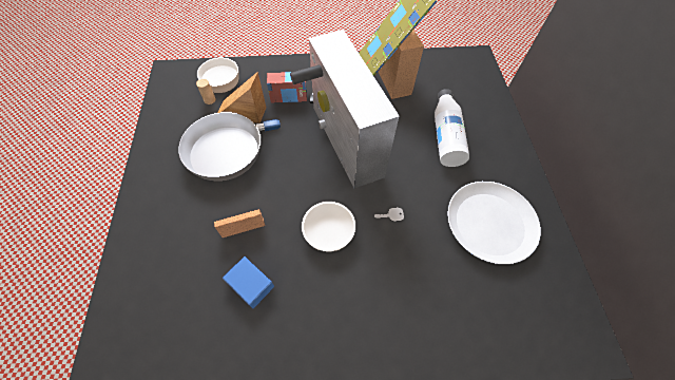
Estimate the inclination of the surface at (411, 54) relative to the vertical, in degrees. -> 1
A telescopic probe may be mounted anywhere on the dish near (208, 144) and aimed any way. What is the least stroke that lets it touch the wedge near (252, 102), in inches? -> 0.5
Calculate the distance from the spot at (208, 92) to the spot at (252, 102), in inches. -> 4.7
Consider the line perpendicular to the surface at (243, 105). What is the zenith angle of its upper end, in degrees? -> 90
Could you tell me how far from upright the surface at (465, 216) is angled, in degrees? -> 90
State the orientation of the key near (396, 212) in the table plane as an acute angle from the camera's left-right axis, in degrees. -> 5
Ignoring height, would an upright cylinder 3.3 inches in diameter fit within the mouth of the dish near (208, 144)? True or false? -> true
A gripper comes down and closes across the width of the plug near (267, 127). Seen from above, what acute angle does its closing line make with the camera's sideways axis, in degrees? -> 77
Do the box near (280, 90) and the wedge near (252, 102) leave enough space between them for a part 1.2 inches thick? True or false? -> false
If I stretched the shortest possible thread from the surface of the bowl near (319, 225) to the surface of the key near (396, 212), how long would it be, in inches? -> 1.8
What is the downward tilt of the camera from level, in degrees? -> 60
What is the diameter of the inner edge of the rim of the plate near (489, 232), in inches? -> 6.0
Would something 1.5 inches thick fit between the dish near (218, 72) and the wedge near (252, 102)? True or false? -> false
